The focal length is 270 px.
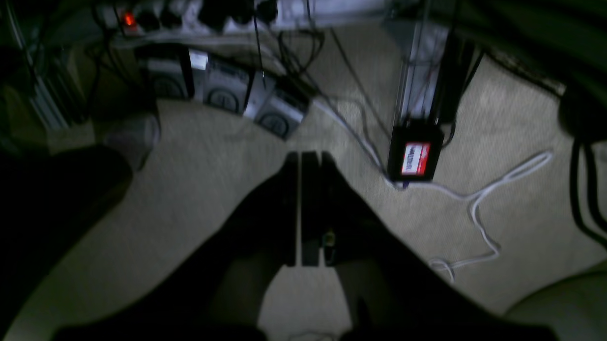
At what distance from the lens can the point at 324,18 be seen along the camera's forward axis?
419 mm

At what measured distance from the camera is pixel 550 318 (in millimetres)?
771

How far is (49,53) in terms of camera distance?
1.564 ft

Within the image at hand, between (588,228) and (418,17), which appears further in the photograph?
(588,228)

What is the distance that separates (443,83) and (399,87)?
0.071 m

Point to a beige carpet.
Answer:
[197,188]

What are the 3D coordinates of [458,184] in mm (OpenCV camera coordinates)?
(383, 33, 655)

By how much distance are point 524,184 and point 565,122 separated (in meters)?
0.163

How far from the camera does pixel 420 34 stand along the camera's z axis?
410 mm

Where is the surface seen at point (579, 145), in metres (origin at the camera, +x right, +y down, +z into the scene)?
(0.593, -0.054, 0.560)

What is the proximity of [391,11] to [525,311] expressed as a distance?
0.991 m

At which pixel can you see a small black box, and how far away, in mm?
[415,156], 520 mm

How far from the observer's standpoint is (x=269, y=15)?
1.352 feet

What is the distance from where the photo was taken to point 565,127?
545 mm

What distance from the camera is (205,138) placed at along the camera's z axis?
0.618 m

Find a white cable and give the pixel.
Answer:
(474, 209)

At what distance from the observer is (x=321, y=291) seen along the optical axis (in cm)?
84.5

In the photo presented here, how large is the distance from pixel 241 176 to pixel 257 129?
139mm
